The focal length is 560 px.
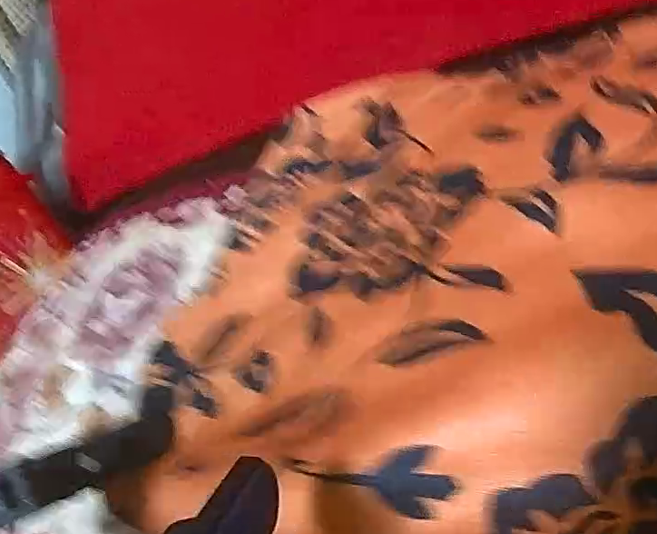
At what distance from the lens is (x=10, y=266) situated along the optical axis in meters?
0.691

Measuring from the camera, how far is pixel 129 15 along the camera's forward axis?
0.678 meters

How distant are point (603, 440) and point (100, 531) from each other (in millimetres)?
289

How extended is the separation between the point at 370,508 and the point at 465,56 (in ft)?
1.465

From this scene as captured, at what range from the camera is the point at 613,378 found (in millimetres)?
113

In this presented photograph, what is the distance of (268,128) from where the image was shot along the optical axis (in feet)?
2.054

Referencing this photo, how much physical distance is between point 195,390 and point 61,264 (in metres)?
0.621

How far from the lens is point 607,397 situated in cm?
11.1

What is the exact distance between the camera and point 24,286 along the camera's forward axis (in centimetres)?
70.2

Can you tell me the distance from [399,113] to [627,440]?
0.195 meters

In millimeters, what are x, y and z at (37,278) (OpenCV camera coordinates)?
(-417, 10, 714)

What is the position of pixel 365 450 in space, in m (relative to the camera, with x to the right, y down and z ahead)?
(0.008, 0.047, 0.137)

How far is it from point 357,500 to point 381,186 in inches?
5.23

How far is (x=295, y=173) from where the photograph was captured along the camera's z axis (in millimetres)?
272

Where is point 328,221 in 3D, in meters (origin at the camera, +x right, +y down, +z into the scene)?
(0.000, -0.019, 0.230)

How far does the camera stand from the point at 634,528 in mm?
97

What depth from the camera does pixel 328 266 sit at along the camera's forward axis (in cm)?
21.0
